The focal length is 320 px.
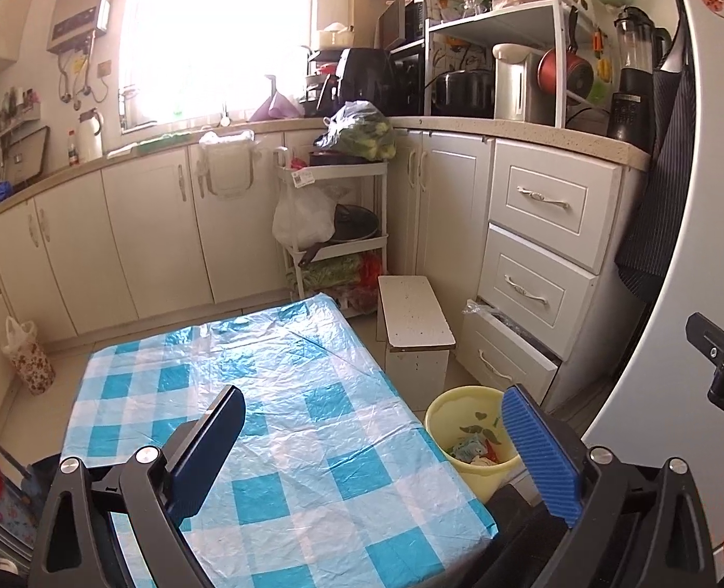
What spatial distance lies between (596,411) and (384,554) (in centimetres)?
96.6

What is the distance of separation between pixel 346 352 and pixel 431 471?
230 mm

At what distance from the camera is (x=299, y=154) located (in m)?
1.139

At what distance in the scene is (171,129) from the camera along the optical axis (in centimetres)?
129.3

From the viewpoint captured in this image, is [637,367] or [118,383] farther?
[118,383]

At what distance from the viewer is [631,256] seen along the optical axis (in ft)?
1.485

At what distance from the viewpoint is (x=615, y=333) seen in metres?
0.712

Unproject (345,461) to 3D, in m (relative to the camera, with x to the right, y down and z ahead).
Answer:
(-0.020, 0.183, 0.317)

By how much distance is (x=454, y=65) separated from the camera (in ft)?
3.479

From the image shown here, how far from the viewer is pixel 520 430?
3.48 inches

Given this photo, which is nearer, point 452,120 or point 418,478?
point 418,478

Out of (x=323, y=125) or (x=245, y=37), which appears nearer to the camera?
(x=323, y=125)

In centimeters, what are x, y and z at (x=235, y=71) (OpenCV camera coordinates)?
(-67.6, -117.4, 129.1)

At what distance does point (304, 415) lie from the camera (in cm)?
37.6

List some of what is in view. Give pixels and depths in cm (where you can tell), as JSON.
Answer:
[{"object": "floral bag", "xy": [29, 356]}, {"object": "tiered cart", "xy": [358, 246], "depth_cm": 114.1}, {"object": "yellow waste bin", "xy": [470, 431], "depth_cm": 67.9}, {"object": "small white stool", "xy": [416, 319], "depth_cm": 85.5}]

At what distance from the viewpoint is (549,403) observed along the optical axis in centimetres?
68.7

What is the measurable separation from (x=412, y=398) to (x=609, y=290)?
598 millimetres

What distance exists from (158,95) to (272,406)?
1.752 meters
